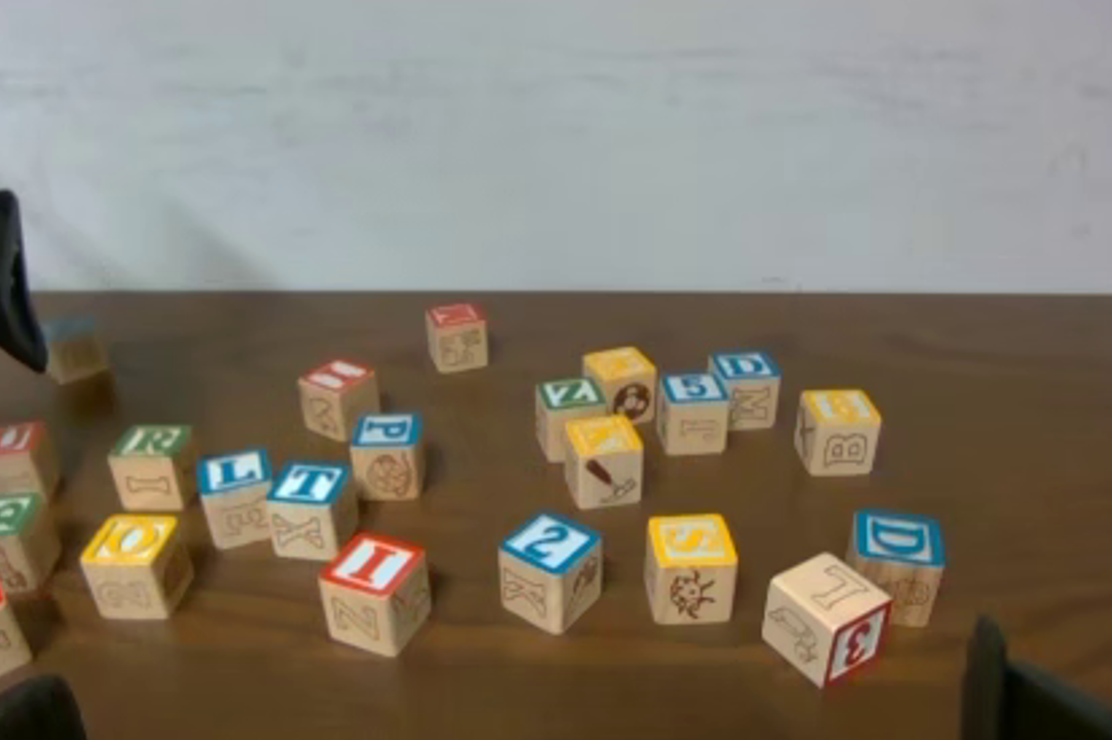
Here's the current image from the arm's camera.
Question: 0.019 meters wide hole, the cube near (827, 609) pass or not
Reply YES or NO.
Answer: NO

